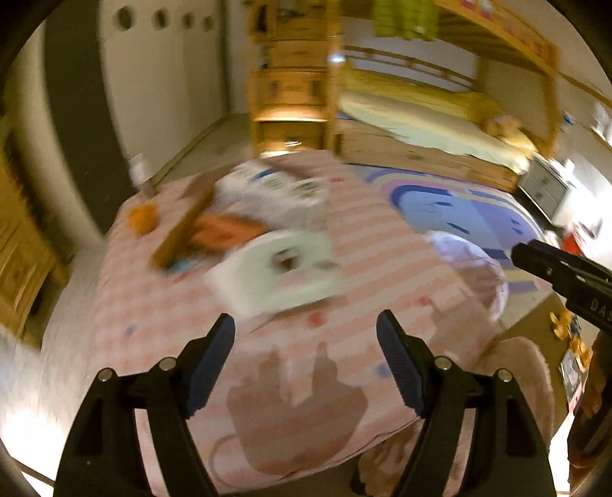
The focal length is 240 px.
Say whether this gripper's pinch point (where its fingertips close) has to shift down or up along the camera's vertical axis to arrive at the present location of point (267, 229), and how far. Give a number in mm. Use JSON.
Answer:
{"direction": "up", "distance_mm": 65}

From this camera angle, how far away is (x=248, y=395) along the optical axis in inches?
6.40

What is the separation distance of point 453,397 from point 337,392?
0.13 metres

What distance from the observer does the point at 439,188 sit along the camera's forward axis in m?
1.21

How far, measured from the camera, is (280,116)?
1176 mm

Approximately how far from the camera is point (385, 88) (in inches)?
64.50

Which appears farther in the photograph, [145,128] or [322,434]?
[145,128]

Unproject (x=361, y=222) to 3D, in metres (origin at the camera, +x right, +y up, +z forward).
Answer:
(0.075, 0.048, 0.306)

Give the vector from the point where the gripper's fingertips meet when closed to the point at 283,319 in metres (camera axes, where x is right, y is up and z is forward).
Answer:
(-0.020, -0.021, 0.081)

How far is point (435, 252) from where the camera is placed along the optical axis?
27.6cm

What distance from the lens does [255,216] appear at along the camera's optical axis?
0.23 metres

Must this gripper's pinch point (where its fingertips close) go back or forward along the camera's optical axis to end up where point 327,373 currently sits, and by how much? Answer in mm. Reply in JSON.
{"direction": "forward", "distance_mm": 47}

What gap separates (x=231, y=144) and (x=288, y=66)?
2.606 ft

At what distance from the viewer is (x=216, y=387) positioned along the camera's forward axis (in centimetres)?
16.5

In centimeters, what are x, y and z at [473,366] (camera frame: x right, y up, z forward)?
(16.8, -10.8, 17.2)

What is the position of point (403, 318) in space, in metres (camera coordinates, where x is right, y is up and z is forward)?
(0.096, -0.058, 0.212)

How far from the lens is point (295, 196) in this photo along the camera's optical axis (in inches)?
8.68

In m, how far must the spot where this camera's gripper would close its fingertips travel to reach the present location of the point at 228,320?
0.04

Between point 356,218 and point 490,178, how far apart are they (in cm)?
167.1

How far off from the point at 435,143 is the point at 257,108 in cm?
106.6

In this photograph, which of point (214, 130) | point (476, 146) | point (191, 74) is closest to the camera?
point (476, 146)

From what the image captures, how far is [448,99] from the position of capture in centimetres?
168.5

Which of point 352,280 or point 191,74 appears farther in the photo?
point 191,74

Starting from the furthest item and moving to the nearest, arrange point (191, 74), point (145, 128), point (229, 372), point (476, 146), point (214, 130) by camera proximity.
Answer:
1. point (214, 130)
2. point (191, 74)
3. point (476, 146)
4. point (145, 128)
5. point (229, 372)

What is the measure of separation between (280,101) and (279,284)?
5.219ft

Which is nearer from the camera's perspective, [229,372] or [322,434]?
[322,434]

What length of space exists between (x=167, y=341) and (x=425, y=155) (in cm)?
152.5
